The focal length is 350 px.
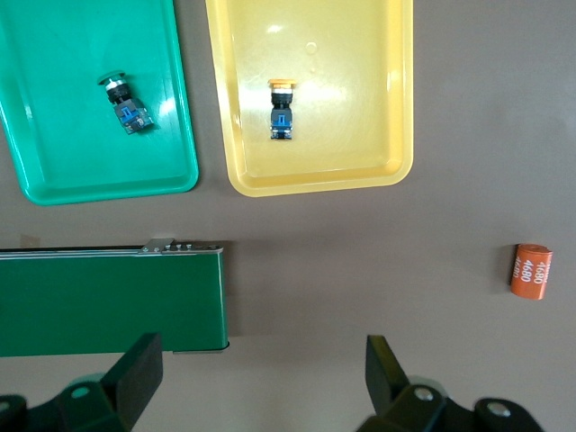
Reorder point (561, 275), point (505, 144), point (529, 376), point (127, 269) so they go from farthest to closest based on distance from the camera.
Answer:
point (529, 376), point (561, 275), point (505, 144), point (127, 269)

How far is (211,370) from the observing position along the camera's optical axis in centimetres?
59.6

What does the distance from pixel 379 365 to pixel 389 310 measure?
0.484 metres

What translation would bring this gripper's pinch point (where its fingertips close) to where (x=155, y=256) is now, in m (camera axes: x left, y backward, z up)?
(0.173, -0.309, 0.006)

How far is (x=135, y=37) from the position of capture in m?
0.468

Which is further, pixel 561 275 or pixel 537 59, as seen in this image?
pixel 561 275

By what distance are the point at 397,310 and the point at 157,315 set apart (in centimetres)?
37.9

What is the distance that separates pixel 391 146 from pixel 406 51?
12.7 cm

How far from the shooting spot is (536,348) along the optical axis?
60.8cm

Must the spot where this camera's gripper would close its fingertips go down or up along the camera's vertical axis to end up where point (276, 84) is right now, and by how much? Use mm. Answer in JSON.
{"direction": "up", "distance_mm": 237}

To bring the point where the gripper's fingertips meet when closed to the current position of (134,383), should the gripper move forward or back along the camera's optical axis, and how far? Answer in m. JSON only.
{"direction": "back", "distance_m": 0.041}

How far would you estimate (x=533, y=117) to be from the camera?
0.511 meters

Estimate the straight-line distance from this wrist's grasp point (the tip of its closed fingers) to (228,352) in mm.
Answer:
467

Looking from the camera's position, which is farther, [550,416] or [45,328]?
[550,416]

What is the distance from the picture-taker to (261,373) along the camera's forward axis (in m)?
0.601

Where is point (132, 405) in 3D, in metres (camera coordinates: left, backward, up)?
(0.056, -0.122, -0.066)

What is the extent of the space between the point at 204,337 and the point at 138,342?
393 mm

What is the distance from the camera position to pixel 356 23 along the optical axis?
18.58 inches

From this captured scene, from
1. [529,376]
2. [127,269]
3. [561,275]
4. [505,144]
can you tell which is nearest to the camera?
[127,269]

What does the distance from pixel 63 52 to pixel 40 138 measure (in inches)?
4.87

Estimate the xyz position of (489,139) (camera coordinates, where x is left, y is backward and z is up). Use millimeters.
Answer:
(-297, -517, 116)

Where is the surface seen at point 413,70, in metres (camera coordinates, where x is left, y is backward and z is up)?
(-0.174, -0.489, 0.208)

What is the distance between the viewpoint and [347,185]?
1.653 feet

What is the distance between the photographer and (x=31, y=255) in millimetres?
475

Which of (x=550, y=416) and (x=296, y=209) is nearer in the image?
(x=296, y=209)

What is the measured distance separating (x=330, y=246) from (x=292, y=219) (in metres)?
0.074

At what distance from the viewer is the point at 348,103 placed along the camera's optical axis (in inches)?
19.58
